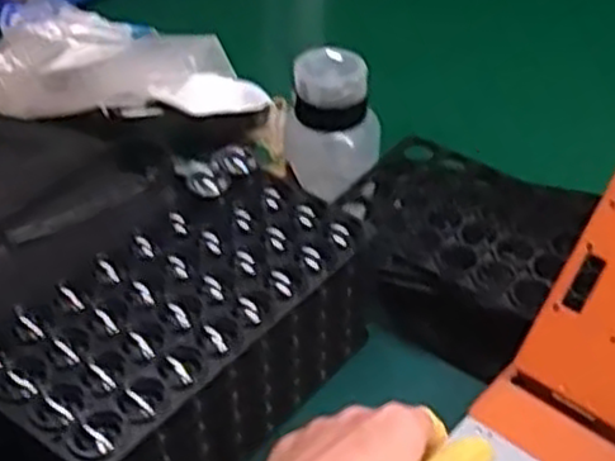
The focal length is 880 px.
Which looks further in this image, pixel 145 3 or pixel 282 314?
pixel 145 3

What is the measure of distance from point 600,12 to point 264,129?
45.7 centimetres

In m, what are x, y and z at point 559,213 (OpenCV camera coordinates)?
(0.149, -0.011, 0.513)

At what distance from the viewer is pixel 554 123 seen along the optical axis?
3.219 ft

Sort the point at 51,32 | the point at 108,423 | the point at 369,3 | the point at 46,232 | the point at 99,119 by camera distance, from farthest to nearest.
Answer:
the point at 369,3, the point at 51,32, the point at 99,119, the point at 46,232, the point at 108,423

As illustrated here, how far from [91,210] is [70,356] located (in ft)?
0.548

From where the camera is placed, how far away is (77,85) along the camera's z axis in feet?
2.158

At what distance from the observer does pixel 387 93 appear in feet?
3.298

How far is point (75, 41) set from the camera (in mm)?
734

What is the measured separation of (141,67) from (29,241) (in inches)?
6.66

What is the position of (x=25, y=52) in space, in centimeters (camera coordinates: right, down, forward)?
(-21.5, -13.6, 73.1)

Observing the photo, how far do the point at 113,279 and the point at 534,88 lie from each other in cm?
66.0

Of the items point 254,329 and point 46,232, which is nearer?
point 254,329

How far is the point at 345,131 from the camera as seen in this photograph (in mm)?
550

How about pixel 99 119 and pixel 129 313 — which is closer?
pixel 129 313

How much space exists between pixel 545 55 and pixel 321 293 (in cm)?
61.6

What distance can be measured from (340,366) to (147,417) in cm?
16.1

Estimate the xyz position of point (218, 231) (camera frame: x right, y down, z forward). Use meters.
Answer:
(-0.046, 0.001, 0.474)

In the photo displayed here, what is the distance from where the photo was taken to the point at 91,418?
38.6 centimetres

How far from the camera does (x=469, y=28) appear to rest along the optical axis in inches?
38.52

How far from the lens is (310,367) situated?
486 millimetres

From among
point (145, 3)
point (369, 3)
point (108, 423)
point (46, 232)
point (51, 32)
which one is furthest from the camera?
point (369, 3)

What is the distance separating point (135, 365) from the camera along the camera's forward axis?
0.409m
